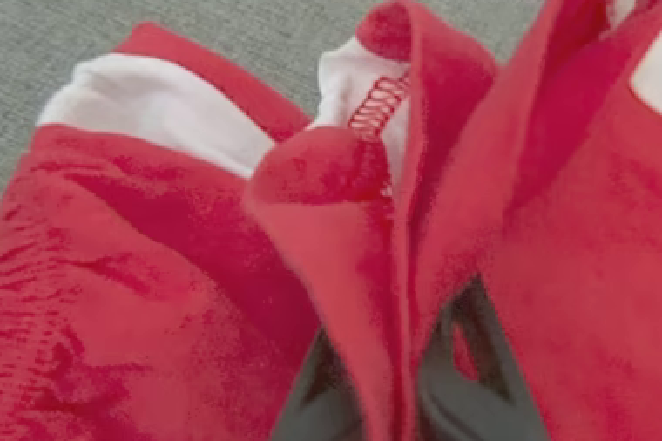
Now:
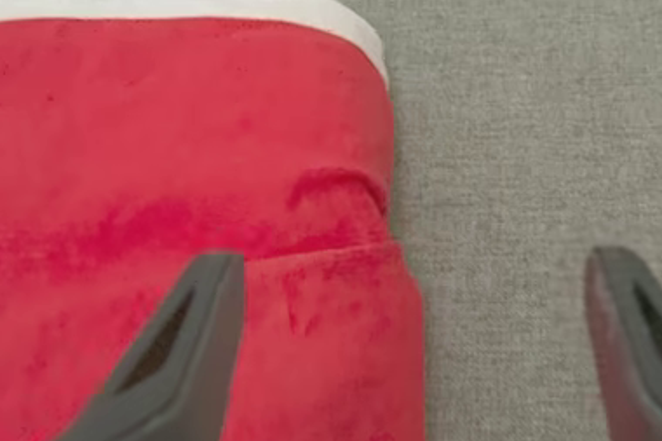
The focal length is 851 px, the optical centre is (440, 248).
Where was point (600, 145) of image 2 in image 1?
out of view
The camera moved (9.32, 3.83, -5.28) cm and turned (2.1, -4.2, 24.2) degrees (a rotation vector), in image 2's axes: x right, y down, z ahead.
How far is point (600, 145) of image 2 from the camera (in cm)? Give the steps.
Match in image 1: out of view, so can't triangulate
Depth by eye ≈ 22.2 cm
